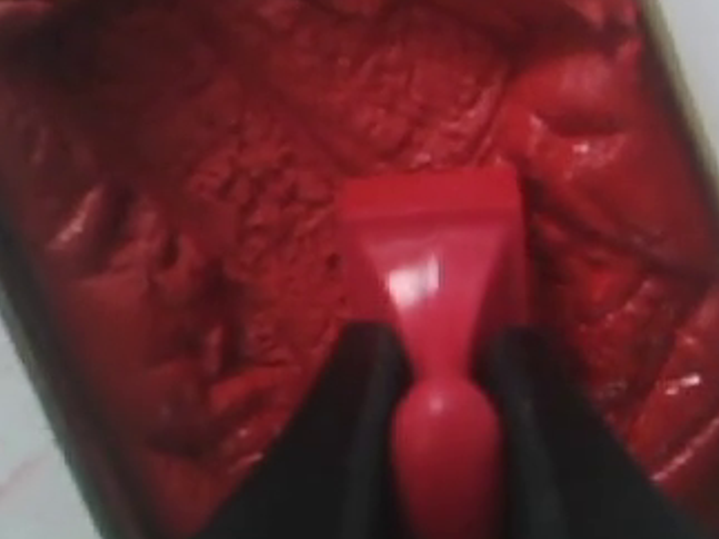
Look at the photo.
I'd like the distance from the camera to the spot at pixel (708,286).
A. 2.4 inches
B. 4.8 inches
B
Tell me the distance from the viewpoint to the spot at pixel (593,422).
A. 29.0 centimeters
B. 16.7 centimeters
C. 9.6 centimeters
C
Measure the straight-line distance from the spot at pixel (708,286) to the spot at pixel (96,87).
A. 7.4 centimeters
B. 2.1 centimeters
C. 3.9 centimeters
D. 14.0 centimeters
A
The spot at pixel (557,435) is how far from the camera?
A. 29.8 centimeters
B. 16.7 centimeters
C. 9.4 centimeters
C
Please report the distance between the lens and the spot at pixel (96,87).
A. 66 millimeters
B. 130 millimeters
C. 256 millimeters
B
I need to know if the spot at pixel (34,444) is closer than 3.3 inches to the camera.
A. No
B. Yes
A
